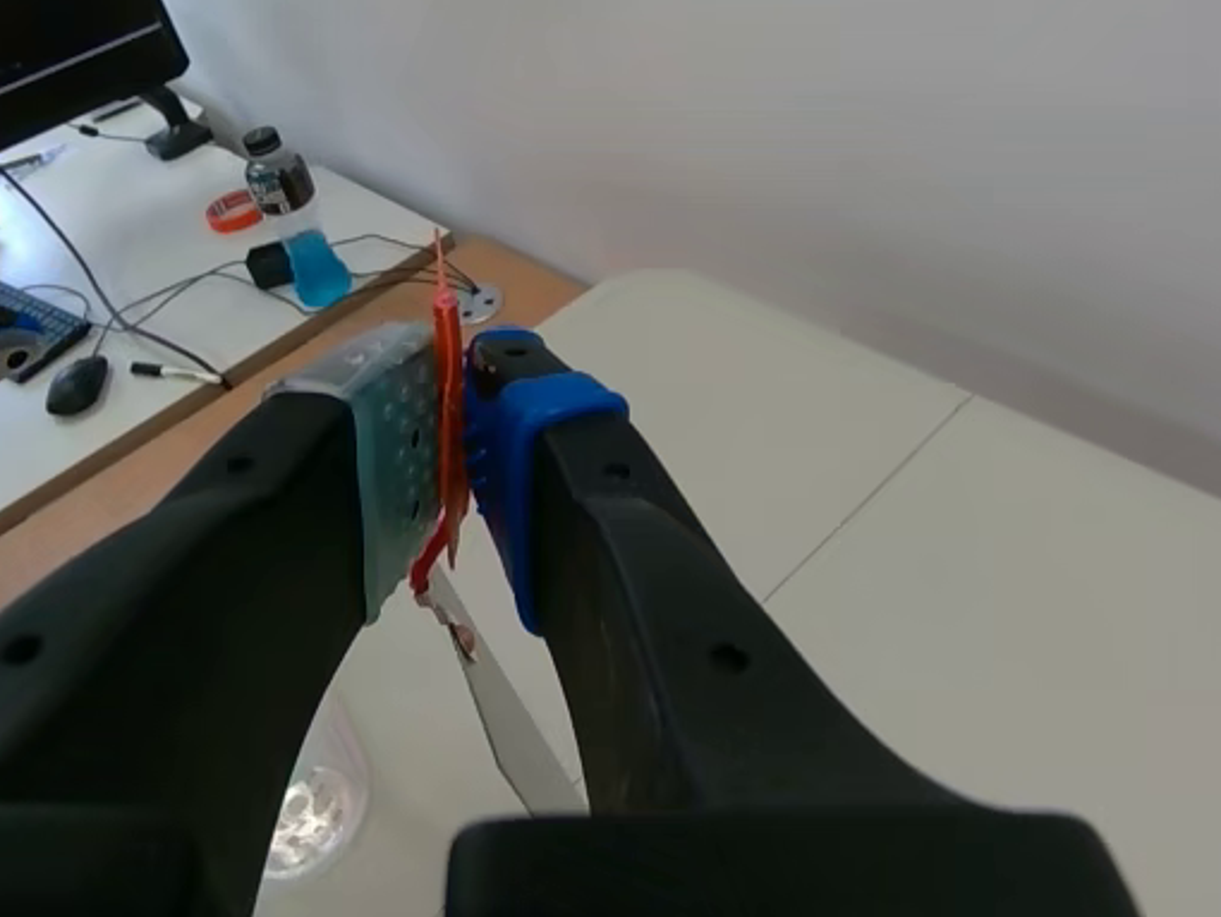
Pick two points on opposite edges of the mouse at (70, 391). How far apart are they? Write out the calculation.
Real size ≈ 8.3 cm
Endpoints: (49, 409), (107, 363)
Size in pixels = √((107 - 49)² + (409 - 363)²) = 74 px
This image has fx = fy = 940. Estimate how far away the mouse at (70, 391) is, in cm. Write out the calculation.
Depth = focal length · real size / size in pixels = 940 · 8.3 / 74 = 105.4 cm
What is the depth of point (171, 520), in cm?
7.9
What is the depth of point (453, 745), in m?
0.448
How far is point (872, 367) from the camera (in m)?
0.585
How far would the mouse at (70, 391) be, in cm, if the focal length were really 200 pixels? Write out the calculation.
Depth = focal length · real size / size in pixels = 200 · 8.3 / 74 = 22.4 cm
